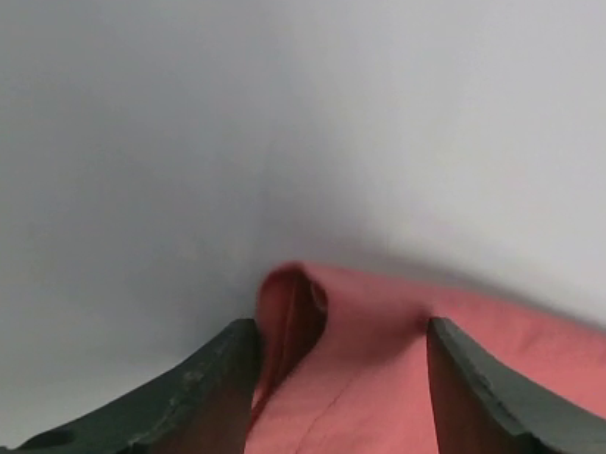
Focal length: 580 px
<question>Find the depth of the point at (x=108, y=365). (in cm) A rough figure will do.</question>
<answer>Roughly 14 cm.</answer>
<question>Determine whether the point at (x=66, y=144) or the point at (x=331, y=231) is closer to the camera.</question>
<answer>The point at (x=66, y=144).</answer>
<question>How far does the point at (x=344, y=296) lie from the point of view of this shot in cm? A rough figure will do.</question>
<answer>Roughly 14 cm.</answer>
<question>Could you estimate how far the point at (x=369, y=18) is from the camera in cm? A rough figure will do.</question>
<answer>Roughly 14 cm.</answer>
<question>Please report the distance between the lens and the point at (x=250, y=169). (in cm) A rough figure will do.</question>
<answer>Roughly 14 cm.</answer>
